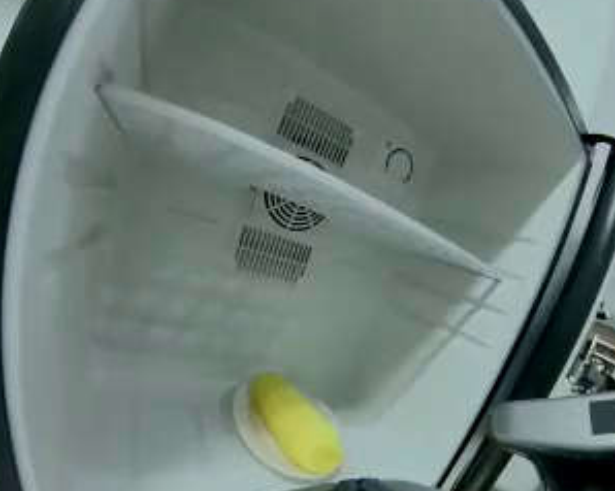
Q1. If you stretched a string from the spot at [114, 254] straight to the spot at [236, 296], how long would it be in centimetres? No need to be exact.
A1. 14 cm

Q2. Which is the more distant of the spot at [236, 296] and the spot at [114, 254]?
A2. the spot at [236, 296]

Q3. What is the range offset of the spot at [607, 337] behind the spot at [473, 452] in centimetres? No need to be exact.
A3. 373 cm

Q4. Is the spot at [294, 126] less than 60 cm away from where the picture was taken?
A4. yes

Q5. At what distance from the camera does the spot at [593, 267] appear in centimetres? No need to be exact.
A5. 24 cm

